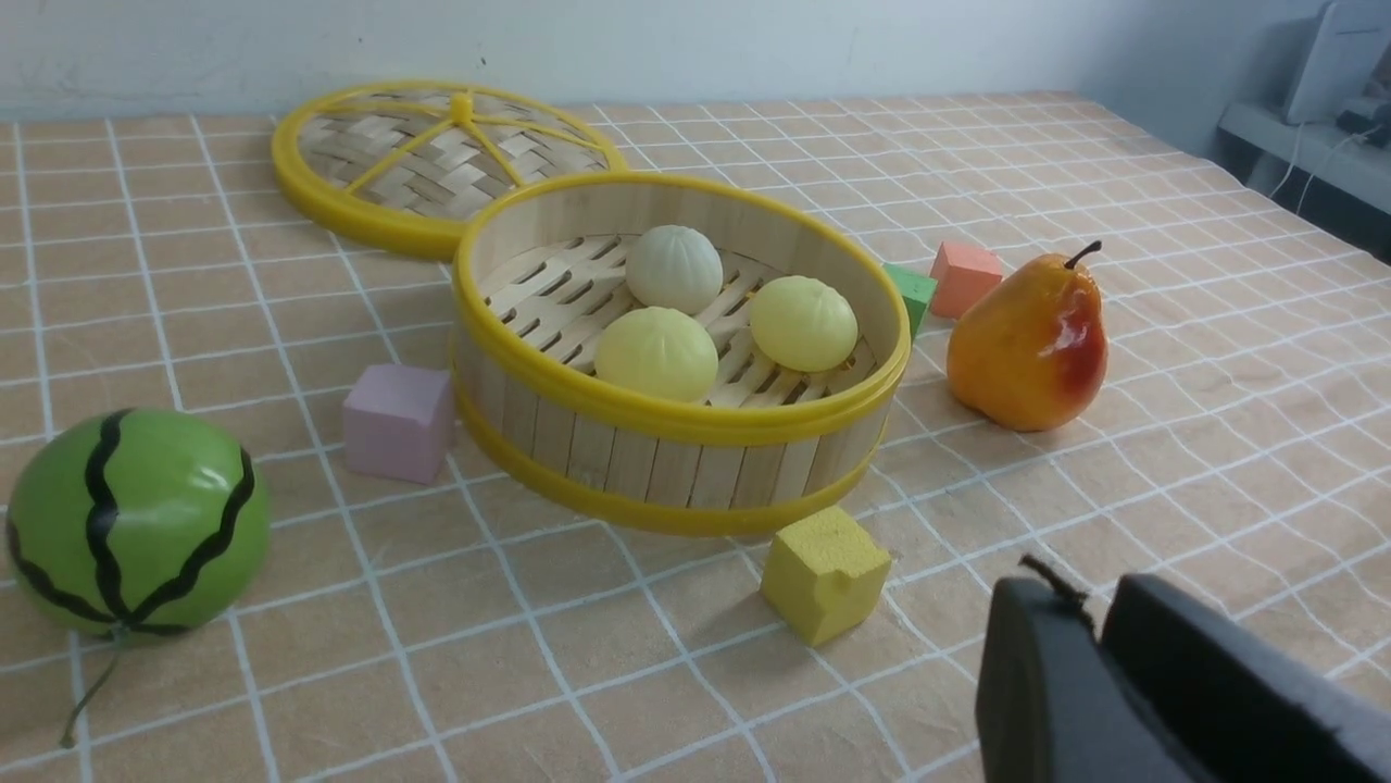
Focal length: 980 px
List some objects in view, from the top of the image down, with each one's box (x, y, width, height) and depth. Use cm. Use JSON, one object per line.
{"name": "bamboo steamer lid", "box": [272, 82, 354, 179], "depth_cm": 58.4}
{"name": "bamboo steamer basket", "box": [450, 172, 461, 364], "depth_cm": 51.0}
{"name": "white ball", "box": [626, 225, 98, 90], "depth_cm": 49.0}
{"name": "orange pear", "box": [947, 241, 161, 191], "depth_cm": 50.1}
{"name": "pink block", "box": [930, 243, 73, 76], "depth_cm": 61.0}
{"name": "green block", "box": [882, 264, 56, 73], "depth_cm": 57.7}
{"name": "pink block", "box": [343, 364, 111, 120], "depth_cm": 39.6}
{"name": "green toy watermelon", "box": [5, 409, 265, 232], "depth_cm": 29.2}
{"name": "yellow block", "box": [761, 507, 130, 140], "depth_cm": 37.3}

